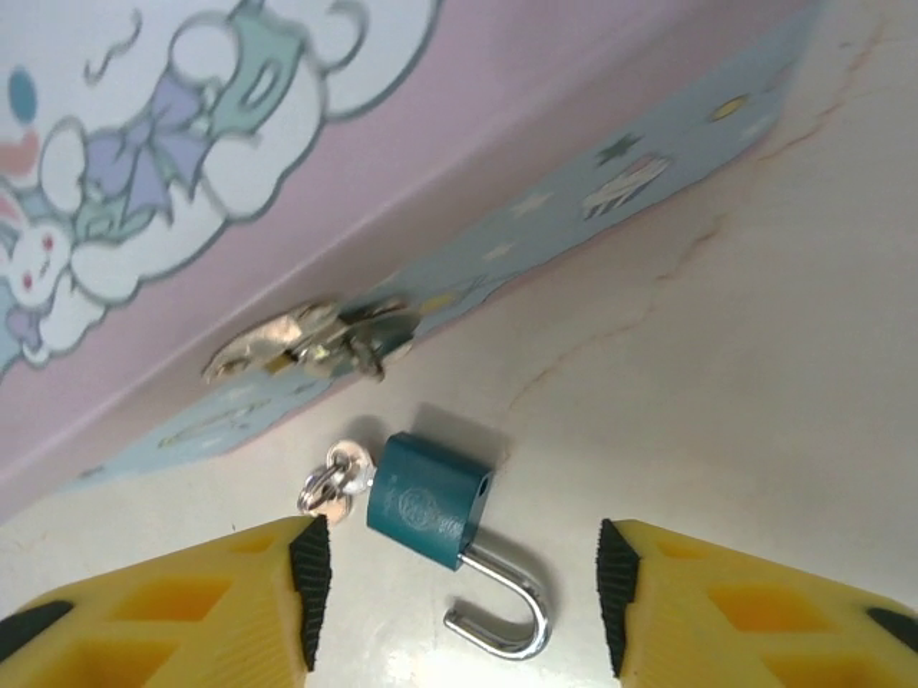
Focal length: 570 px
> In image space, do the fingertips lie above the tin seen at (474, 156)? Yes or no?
No
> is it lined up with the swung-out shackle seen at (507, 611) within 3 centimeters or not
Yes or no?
No
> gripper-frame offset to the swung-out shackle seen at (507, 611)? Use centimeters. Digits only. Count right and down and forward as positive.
1.0, 4.2, 2.0
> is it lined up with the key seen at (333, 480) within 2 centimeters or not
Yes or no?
No
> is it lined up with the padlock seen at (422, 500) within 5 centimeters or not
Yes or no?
Yes
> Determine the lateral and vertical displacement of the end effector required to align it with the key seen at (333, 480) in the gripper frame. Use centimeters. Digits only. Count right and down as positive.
-3.4, 2.6
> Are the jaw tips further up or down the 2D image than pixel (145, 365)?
Down
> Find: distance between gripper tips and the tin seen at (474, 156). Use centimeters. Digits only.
6.4
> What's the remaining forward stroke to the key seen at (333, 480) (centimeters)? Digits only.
4.6
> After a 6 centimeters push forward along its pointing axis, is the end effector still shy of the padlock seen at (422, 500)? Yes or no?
No
